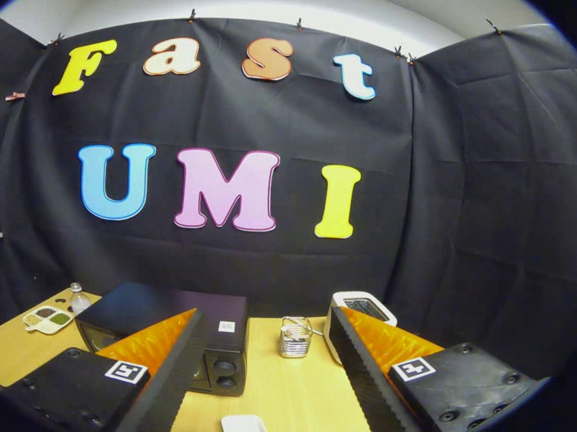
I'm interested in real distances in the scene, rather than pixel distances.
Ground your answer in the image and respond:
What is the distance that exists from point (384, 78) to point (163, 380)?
1292 millimetres

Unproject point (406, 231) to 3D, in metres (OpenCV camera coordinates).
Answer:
(0.525, 0.081, 1.020)

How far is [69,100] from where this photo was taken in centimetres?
61.5

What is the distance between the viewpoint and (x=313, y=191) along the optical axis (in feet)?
3.00

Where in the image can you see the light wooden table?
[298, 398]

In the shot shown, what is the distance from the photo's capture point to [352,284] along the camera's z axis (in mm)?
991

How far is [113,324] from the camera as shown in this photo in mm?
332

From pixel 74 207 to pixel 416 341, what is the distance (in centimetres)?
106.9

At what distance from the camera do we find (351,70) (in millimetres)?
896

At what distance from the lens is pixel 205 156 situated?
2.658 feet

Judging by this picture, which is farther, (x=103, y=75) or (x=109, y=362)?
(x=103, y=75)

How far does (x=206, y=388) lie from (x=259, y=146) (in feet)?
2.73

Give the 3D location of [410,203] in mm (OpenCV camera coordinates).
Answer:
(538, -60, 1015)

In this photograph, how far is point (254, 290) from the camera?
89.2 centimetres

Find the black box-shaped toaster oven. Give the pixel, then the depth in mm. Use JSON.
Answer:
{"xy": [225, 343], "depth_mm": 355}

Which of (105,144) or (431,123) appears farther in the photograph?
(431,123)

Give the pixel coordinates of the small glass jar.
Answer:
(296, 337)

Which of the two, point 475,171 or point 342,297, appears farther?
point 475,171

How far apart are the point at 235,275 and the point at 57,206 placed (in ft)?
2.58

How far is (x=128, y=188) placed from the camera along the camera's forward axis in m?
0.76
